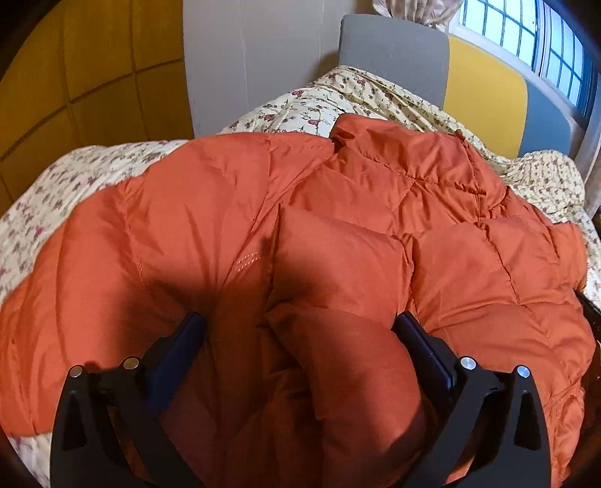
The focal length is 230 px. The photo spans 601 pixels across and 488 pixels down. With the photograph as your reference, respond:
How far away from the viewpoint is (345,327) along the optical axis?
0.078 meters

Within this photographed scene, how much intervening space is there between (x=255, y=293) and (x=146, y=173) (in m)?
0.120

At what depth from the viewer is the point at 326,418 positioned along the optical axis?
58 millimetres

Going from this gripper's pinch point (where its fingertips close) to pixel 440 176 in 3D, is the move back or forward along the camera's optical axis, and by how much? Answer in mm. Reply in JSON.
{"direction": "forward", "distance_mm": 29}

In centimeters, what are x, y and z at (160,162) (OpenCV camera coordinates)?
(-10.5, -6.6, 14.2)

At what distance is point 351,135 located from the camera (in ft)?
0.637

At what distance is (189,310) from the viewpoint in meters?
0.108

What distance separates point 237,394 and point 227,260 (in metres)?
0.069

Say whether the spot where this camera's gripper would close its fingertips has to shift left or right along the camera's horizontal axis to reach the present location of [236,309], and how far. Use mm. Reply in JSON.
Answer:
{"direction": "left", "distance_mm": 32}

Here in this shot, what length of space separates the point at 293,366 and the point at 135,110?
4.180ft

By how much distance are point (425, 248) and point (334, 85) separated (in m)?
0.705

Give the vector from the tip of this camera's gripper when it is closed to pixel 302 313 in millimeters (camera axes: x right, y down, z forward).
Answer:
(1, -11, -43)

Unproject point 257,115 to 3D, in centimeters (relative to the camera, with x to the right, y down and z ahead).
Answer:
(-10.5, -32.7, 48.2)

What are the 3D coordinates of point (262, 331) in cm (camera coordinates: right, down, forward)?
(-1.8, 3.7, 10.0)

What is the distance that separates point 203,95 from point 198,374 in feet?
4.941

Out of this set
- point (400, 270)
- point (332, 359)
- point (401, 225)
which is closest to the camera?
point (332, 359)

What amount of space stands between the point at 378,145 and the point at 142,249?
198 millimetres

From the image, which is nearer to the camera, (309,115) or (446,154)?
(446,154)

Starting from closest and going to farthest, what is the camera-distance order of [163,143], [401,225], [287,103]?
[401,225]
[163,143]
[287,103]

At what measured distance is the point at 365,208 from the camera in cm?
14.3

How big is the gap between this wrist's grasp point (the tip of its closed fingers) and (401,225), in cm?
8.4

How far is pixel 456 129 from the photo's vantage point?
532 millimetres

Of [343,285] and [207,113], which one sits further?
[207,113]

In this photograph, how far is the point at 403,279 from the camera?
117mm

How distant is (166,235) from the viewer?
11.1cm

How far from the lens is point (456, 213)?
0.145 meters

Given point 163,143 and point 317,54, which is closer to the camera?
point 163,143
